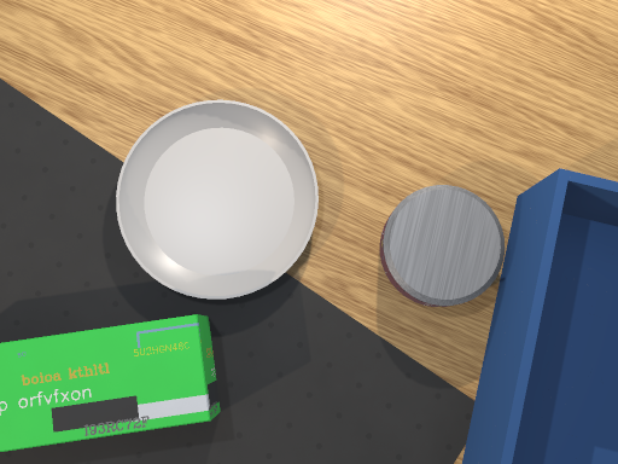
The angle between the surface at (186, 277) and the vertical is 56 deg.
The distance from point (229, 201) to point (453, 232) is 16.4 cm.
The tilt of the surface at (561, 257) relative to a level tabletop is 0 deg.
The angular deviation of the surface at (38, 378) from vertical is 90 deg.
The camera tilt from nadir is 8 deg.
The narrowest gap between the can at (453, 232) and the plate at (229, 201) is 4.9 cm.
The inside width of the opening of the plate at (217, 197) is 14.2 cm.
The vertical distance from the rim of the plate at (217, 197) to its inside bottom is 1.2 cm.
